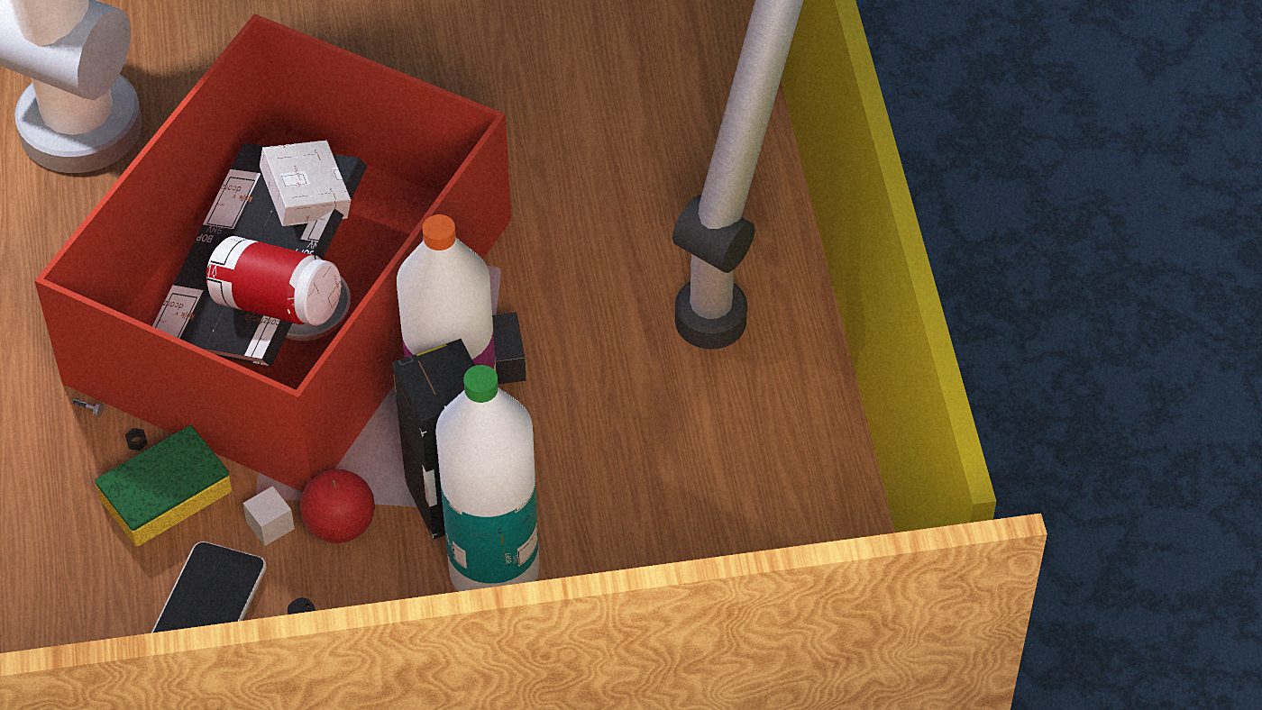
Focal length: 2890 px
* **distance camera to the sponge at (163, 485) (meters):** 2.8
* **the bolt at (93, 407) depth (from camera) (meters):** 2.9
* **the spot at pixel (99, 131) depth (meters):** 3.1
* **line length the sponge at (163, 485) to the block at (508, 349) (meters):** 0.4
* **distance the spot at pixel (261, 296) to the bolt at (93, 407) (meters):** 0.2
